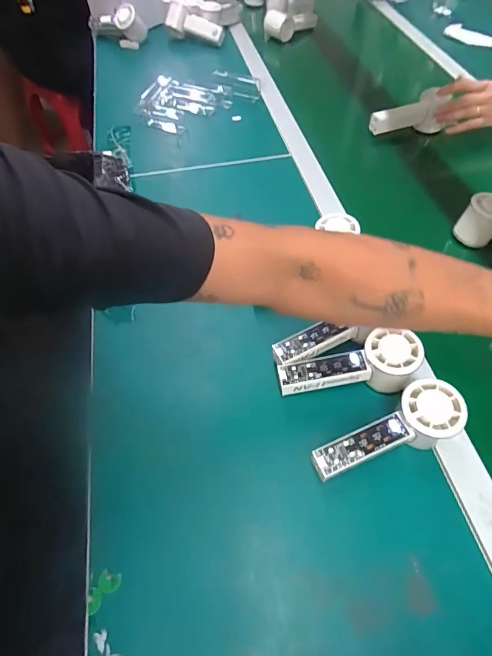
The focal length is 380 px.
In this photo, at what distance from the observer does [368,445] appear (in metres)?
0.364

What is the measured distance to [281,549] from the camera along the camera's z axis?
16.81 inches

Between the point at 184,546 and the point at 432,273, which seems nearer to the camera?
the point at 432,273

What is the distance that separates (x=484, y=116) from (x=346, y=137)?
2.117 ft

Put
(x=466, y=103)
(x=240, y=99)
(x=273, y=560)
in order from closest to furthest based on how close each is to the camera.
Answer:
1. (x=273, y=560)
2. (x=466, y=103)
3. (x=240, y=99)

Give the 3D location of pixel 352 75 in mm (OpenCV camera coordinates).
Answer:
(318, -758, 1146)

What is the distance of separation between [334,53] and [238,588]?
129.7cm

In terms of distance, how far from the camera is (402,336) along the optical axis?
402mm

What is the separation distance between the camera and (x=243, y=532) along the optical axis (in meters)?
0.446

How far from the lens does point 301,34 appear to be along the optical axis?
0.993 meters

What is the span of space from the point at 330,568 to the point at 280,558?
0.178ft

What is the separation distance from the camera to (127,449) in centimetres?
48.7

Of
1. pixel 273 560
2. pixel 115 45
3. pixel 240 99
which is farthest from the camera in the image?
pixel 115 45

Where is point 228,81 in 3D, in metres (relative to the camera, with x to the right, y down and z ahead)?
(-0.035, -0.496, 0.768)

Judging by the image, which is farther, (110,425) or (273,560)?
(110,425)

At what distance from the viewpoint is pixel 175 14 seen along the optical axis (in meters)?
0.928

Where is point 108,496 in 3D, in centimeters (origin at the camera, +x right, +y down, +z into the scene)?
(-16.8, 20.7, 46.9)

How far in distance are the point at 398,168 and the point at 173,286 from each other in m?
0.716

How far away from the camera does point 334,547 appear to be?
0.413 meters

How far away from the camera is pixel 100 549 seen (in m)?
0.443

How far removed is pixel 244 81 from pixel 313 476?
747 millimetres

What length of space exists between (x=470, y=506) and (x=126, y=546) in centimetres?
37.3

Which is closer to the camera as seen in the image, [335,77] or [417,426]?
[417,426]
